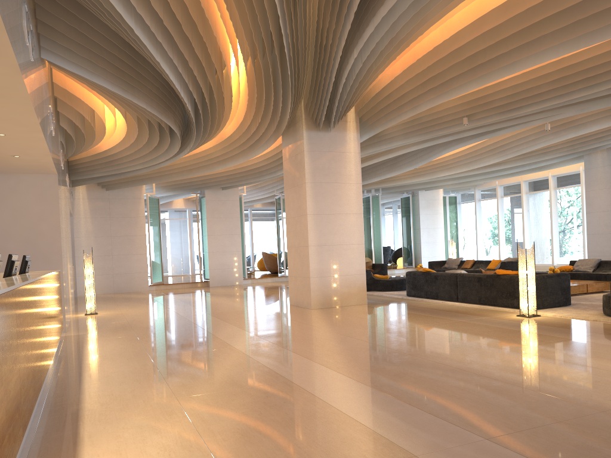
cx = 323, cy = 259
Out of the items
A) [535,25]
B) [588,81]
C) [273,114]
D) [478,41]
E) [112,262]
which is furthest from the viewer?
[112,262]

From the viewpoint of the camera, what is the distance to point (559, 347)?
5717 millimetres

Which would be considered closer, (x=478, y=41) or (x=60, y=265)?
(x=478, y=41)

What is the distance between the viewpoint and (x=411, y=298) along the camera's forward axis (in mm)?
11616

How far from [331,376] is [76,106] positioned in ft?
24.0

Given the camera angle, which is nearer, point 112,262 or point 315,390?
point 315,390

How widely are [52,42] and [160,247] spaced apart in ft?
45.8

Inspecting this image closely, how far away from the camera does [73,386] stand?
16.2ft

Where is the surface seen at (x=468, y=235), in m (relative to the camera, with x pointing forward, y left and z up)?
(24.07, -6.59, 1.10)

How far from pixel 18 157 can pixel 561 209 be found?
17662mm

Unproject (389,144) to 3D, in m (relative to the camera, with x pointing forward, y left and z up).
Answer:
(12.35, -1.54, 2.68)

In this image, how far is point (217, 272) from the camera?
63.4 ft

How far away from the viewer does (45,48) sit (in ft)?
19.9

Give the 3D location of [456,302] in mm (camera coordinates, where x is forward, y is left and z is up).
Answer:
(10356, -2602, -844)

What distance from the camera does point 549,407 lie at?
3.70 m

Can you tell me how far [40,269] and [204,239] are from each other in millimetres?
11067

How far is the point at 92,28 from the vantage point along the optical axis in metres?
6.39

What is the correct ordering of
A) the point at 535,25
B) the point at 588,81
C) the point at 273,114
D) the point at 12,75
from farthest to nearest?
the point at 273,114, the point at 588,81, the point at 535,25, the point at 12,75

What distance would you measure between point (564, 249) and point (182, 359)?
55.6 ft

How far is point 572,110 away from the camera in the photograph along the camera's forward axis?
9686 mm

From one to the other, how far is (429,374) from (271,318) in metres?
4.95

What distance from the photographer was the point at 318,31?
690cm

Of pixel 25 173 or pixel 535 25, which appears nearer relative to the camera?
pixel 535 25
